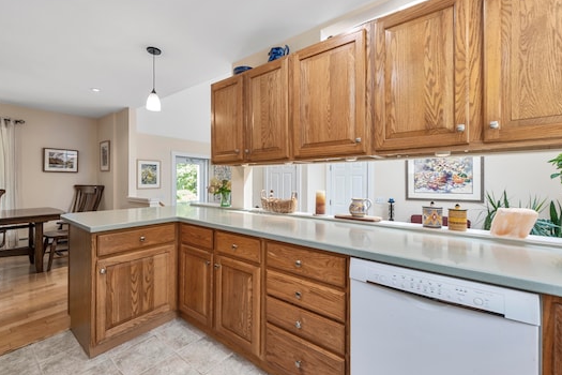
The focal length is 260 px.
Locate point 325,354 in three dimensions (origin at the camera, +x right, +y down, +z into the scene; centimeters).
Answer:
(21, 81, 133)

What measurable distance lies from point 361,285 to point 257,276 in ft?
2.15

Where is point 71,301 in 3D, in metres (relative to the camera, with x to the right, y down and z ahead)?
(-1.63, 0.88, 1.99)

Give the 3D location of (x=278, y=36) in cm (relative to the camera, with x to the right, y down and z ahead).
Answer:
(-3, -134, 229)

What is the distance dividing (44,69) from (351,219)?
363 cm

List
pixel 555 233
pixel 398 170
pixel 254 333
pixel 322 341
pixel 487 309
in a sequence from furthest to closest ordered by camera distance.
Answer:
1. pixel 398 170
2. pixel 555 233
3. pixel 254 333
4. pixel 322 341
5. pixel 487 309

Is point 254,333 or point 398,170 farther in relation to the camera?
point 398,170

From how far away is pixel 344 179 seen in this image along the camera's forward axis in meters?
4.33

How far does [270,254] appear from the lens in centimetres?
154

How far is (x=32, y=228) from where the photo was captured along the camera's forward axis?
331cm

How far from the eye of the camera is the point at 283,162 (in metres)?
2.02

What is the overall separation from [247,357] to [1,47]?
3456 millimetres

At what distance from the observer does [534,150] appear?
1319mm

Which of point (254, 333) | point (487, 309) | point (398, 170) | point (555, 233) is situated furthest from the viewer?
point (398, 170)

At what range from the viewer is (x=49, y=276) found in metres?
3.06

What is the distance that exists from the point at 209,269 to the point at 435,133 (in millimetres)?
1643

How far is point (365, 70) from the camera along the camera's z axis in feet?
5.04

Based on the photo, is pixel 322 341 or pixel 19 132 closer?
pixel 322 341

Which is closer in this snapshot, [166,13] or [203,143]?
[166,13]

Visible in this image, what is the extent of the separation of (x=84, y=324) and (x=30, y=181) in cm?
393

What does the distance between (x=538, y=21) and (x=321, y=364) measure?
5.83ft

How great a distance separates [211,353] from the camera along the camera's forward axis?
5.92 ft

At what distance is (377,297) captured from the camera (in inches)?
44.9
